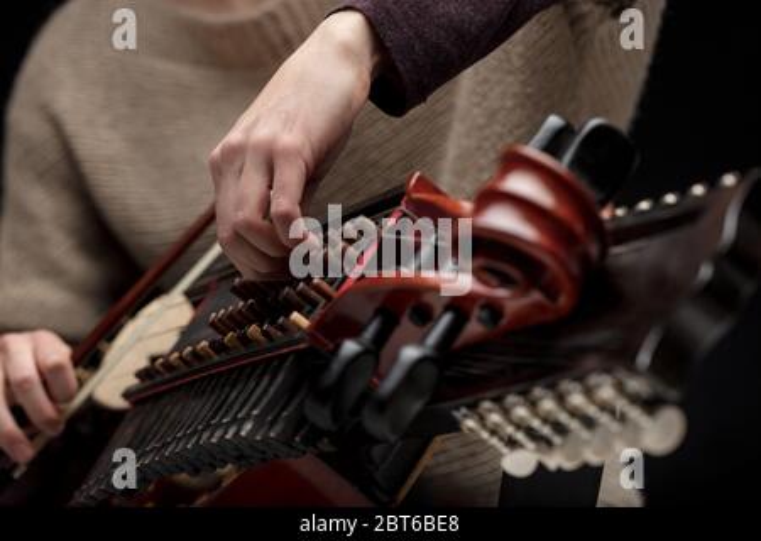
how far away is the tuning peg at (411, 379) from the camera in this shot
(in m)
roughly 0.61 m
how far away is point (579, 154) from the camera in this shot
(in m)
roughly 0.63 m
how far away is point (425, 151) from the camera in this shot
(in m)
roughly 0.77 m
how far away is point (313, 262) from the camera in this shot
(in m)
roughly 0.72 m
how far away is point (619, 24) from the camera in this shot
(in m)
roughly 0.76 m
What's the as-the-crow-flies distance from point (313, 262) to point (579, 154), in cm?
roughly 15 cm
